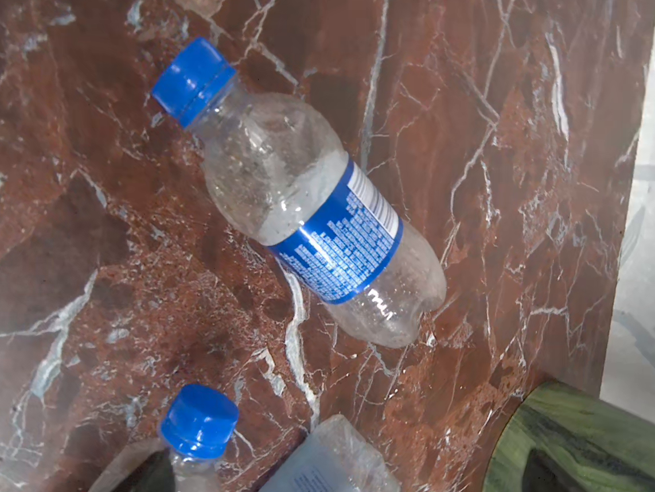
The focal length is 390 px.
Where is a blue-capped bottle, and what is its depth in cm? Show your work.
Pixel: (292, 193)
Edge pixels: (178, 55), (417, 334)
Span in pixels = sqrt((417 - 178)^2 + (334 - 55)^2) = 367 px
Real span ≈ 15.4 cm
Depth = focal length * real span / span in pixels = 390 * 15.4 / 367 = 16.4 cm
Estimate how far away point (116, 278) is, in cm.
17.1
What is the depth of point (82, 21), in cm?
14.5
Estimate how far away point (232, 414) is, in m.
0.177
